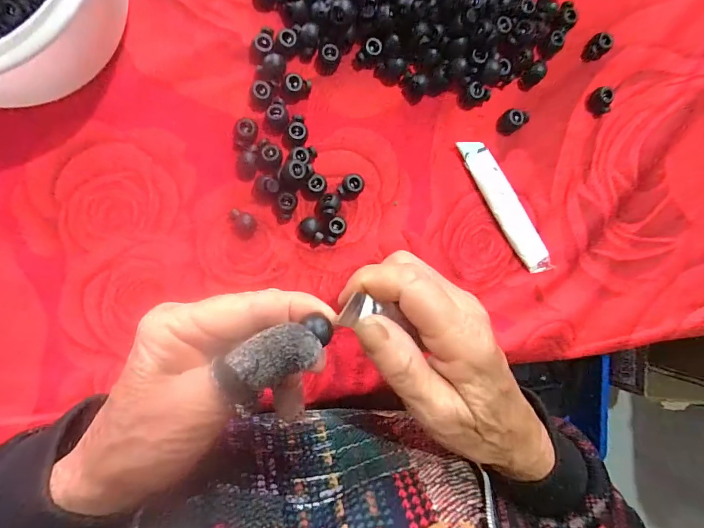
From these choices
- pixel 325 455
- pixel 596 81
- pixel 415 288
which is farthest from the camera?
pixel 596 81

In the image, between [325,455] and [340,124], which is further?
[340,124]

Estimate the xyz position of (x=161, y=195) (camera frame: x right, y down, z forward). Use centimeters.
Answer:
(-12.7, -4.6, 26.0)

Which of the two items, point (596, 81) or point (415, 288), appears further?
point (596, 81)

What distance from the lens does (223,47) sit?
0.257 meters

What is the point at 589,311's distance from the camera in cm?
30.5

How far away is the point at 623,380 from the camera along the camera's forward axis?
23.71 inches

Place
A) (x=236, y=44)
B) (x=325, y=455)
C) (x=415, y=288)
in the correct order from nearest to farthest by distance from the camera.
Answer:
(x=415, y=288) < (x=325, y=455) < (x=236, y=44)

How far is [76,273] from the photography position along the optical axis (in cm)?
25.1

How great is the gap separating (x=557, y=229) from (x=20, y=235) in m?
0.371

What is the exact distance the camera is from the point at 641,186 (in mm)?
305

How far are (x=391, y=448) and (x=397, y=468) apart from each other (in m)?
0.018

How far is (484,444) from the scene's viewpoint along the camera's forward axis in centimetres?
18.1

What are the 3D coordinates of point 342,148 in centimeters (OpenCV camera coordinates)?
(-0.7, -8.3, 27.8)

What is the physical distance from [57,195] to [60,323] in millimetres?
83

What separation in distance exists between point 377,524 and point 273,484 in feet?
0.190

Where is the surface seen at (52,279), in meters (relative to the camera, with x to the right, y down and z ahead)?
(-0.192, 0.010, 0.249)

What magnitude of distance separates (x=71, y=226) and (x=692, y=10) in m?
0.490

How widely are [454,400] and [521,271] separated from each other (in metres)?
0.155

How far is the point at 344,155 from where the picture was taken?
0.278 meters

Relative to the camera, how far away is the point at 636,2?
0.302 m

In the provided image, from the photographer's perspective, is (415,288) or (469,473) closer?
(415,288)

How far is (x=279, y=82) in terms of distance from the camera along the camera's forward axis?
26.0cm
